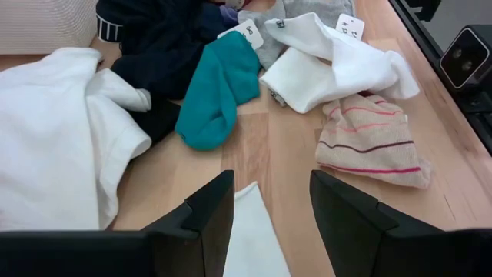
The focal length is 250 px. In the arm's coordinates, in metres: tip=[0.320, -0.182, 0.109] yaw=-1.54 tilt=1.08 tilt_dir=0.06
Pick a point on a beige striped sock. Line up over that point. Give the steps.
Beige striped sock: pixel (369, 142)
Where the gripper would land: (270, 254)
Gap right in the image ≈ 0.086 m
Gap up in the image ≈ 0.078 m
Image right, in the arm's axes = (cos(yaw), sin(yaw)) = (cos(-1.54), sin(-1.54)) = (0.031, -1.000)
Image up, in the arm's axes = (-sin(yaw), cos(yaw)) = (1.000, 0.031)
Move = gap right × image right + gap up × image up = 0.086 × (0.031, -1.000) + 0.078 × (1.000, 0.031) = (0.081, -0.084) m
New position = tip + move = (0.320, -0.182) + (0.081, -0.084) = (0.401, -0.266) m
Length of the move = √(0.081² + (-0.084)²) = 0.117 m
Lined up before the move (within 0.02 m)? 0.117 ≥ 0.02, so no
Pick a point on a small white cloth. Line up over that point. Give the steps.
Small white cloth: pixel (250, 230)
Where the gripper would land: (270, 254)
Gap right in the image ≈ -0.014 m
Gap up in the image ≈ 0.017 m
Image right, in the arm's axes = (cos(yaw), sin(yaw)) = (cos(-1.54), sin(-1.54)) = (0.031, -1.000)
Image up, in the arm's axes = (-sin(yaw), cos(yaw)) = (1.000, 0.031)
Move = gap right × image right + gap up × image up = -0.014 × (0.031, -1.000) + 0.017 × (1.000, 0.031) = (0.017, 0.015) m
New position = tip + move = (0.320, -0.182) + (0.017, 0.015) = (0.337, -0.167) m
Length of the move = √(0.017² + 0.015²) = 0.023 m
Lined up before the move (within 0.02 m)? 0.023 ≥ 0.02, so no
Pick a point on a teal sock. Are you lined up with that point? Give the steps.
Teal sock: pixel (215, 91)
Where the gripper would land: (270, 254)
Gap right in the image ≈ -0.048 m
Gap up in the image ≈ 0.153 m
Image right, in the arm's axes = (cos(yaw), sin(yaw)) = (cos(-1.54), sin(-1.54)) = (0.031, -1.000)
Image up, in the arm's axes = (-sin(yaw), cos(yaw)) = (1.000, 0.031)
Move = gap right × image right + gap up × image up = -0.048 × (0.031, -1.000) + 0.153 × (1.000, 0.031) = (0.152, 0.053) m
New position = tip + move = (0.320, -0.182) + (0.152, 0.053) = (0.472, -0.129) m
Length of the move = √(0.152² + 0.053²) = 0.161 m
Lined up (within 0.02 m)? 0.161 ≥ 0.02, so no
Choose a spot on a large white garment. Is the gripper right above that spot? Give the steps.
Large white garment: pixel (53, 138)
Where the gripper would land: (270, 254)
Gap right in the image ≈ -0.172 m
Gap up in the image ≈ 0.076 m
Image right, in the arm's axes = (cos(yaw), sin(yaw)) = (cos(-1.54), sin(-1.54)) = (0.031, -1.000)
Image up, in the arm's axes = (-sin(yaw), cos(yaw)) = (1.000, 0.031)
Move = gap right × image right + gap up × image up = -0.172 × (0.031, -1.000) + 0.076 × (1.000, 0.031) = (0.071, 0.174) m
New position = tip + move = (0.320, -0.182) + (0.071, 0.174) = (0.391, -0.008) m
Length of the move = √(0.071² + 0.174²) = 0.188 m
Lined up (within 0.02 m)? 0.188 ≥ 0.02, so no
